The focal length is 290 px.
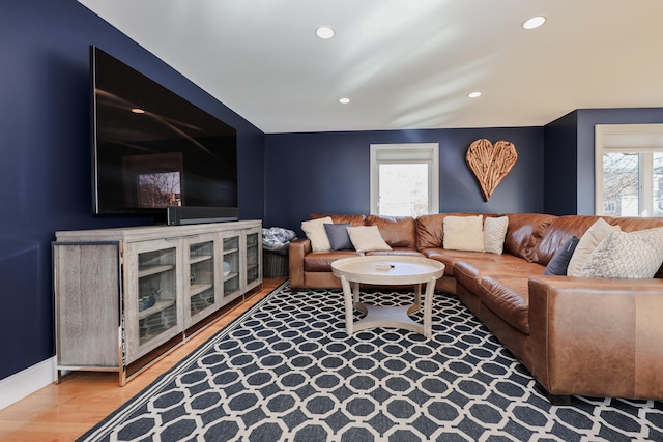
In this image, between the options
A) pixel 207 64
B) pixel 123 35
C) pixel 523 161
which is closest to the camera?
pixel 123 35

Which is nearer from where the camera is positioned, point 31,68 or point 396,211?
point 31,68

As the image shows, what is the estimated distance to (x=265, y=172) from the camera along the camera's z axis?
4.79 m

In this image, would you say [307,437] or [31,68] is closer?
[307,437]

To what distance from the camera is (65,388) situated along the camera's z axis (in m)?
1.56

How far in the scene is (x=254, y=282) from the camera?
3273 millimetres

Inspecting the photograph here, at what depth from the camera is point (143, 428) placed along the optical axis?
4.10ft

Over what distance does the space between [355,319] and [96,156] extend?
2.16m

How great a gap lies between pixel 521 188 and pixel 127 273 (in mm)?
4991

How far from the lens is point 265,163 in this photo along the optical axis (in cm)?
479

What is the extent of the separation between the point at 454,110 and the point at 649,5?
1924mm

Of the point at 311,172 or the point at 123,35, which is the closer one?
the point at 123,35

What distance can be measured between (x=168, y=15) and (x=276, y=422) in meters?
2.45

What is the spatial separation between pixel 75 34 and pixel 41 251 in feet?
4.32

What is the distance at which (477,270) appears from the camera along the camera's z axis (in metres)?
2.50

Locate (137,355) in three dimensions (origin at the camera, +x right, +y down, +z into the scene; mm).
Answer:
(-1117, 774, 1652)

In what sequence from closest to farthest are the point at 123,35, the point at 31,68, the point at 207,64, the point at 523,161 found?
the point at 31,68 < the point at 123,35 < the point at 207,64 < the point at 523,161

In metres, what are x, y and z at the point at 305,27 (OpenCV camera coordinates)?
(-0.18, -1.33, 1.97)

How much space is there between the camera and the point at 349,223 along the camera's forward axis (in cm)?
400

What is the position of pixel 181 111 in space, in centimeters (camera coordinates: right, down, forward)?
(-123, -90, 236)

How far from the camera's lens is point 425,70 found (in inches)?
103

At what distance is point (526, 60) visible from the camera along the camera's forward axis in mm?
2445

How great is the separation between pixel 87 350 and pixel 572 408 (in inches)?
98.7
